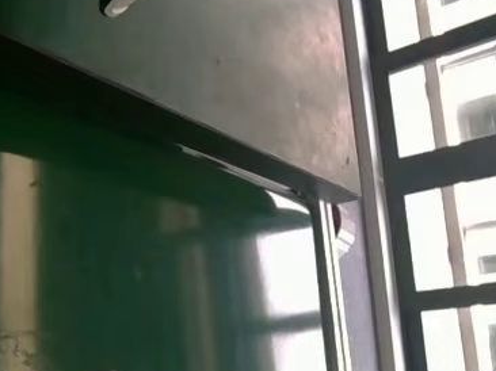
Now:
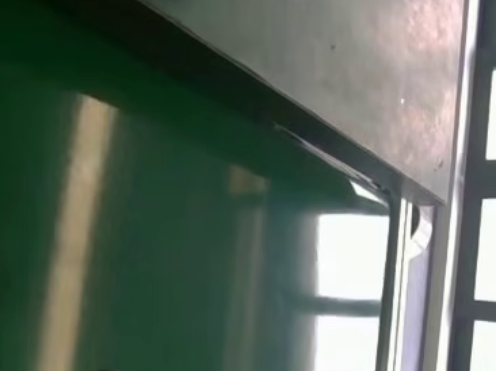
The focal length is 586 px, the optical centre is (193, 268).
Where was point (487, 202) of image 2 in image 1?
[409, 197]
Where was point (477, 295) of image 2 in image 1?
[418, 287]
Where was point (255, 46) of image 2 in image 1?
[137, 69]
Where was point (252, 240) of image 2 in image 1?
[175, 261]
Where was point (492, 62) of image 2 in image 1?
[386, 68]
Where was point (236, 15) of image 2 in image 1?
[111, 40]
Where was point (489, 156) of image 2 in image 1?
[402, 154]
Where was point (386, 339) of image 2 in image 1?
[332, 339]
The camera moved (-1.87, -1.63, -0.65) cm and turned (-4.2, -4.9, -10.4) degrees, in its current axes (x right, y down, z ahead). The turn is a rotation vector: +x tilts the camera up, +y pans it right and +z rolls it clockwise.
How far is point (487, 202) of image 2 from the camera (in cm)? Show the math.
In image 1: (409, 197)
Lens distortion: small
Corrected for the turn = (409, 197) rotated by (4.2, 4.9, 10.4) degrees = (484, 197)
Shift in y = 197 - 202 = -5 px, too small to triangulate
Estimated depth ≈ 276.4 cm
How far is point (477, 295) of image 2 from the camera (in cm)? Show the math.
In image 1: (418, 287)
Lens distortion: small
Corrected for the turn = (418, 287) rotated by (4.2, 4.9, 10.4) degrees = (473, 291)
Shift in x = 473 - 477 = -4 px, too small to triangulate
Estimated depth ≈ 265.9 cm
